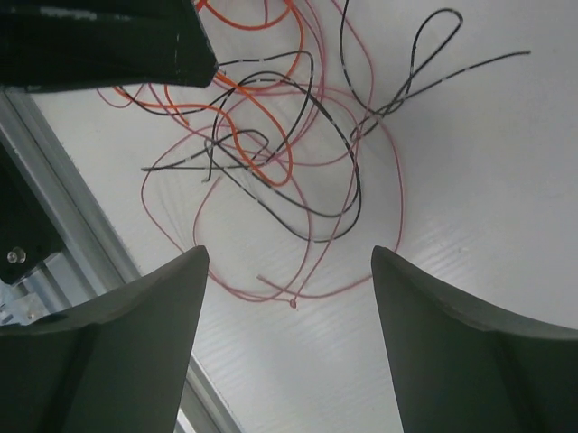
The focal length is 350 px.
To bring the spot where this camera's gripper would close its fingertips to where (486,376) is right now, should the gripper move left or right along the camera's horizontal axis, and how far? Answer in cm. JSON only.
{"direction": "right", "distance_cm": 3.7}

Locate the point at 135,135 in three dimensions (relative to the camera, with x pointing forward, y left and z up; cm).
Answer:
(25.9, 11.4, 6.3)

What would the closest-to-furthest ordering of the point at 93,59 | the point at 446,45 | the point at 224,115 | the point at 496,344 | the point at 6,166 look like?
the point at 496,344
the point at 93,59
the point at 446,45
the point at 224,115
the point at 6,166

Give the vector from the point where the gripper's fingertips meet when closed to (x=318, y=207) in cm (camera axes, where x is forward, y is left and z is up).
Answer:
(8.5, -2.0, 2.6)

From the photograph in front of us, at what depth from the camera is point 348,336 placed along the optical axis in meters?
0.242

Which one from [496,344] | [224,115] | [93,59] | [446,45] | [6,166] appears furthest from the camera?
[6,166]

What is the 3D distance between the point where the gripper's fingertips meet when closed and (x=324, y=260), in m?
0.093

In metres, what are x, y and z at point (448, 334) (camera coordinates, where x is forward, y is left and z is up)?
(0.080, -0.036, -0.026)

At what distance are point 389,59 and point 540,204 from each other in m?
0.123

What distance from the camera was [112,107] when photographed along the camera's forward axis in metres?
0.260

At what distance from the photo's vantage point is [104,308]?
0.274 ft

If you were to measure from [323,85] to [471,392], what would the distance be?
0.640ft

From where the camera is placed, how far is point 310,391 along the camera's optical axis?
0.836ft

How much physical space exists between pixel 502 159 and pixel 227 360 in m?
0.233

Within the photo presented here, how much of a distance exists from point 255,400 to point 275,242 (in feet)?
0.413

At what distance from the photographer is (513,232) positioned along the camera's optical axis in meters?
0.209

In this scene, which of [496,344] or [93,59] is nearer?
[496,344]

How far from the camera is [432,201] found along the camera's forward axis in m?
0.217

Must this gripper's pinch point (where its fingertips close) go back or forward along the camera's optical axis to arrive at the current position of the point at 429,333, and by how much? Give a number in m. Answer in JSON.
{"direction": "back", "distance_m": 0.059}

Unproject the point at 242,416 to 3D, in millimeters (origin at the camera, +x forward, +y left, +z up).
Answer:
(272, 37, -152)

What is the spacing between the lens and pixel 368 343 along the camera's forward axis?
0.786 feet

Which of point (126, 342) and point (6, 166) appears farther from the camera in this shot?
point (6, 166)

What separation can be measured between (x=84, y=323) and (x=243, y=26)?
21.7 centimetres

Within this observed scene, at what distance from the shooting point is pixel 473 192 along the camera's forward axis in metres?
0.211

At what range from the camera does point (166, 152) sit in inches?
10.02

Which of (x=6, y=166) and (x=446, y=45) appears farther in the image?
(x=6, y=166)

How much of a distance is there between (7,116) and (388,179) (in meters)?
0.298
